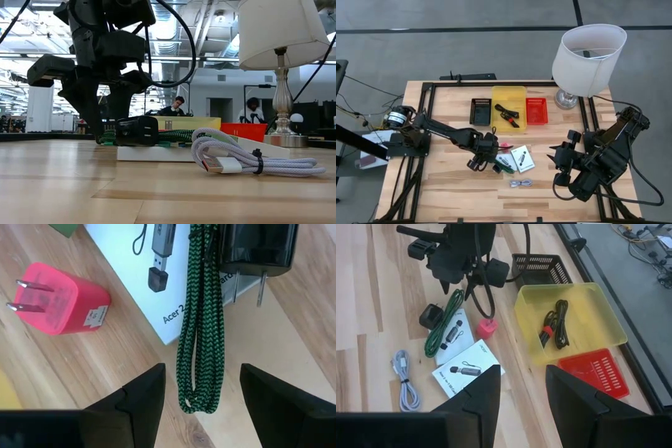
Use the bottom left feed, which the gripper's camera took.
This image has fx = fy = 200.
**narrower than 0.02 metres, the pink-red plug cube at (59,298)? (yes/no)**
no

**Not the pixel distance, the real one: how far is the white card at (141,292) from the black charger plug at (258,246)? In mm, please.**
~71 millimetres

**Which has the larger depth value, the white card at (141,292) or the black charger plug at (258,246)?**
the white card

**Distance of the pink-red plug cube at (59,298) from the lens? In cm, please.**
~10.7 centimetres

